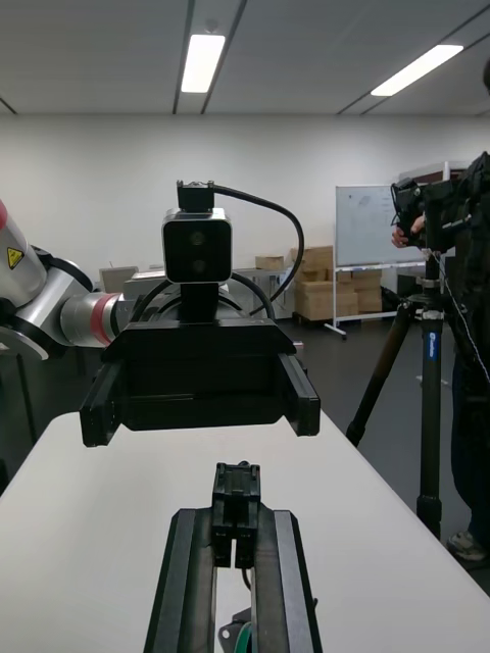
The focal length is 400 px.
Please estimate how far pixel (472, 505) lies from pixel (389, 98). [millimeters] 5440 mm.
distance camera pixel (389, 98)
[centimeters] 528.2 cm.
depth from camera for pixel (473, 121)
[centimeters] 610.6 cm.
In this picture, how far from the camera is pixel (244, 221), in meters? 5.428 m.
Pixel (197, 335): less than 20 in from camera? Yep.
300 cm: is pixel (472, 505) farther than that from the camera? Nope.
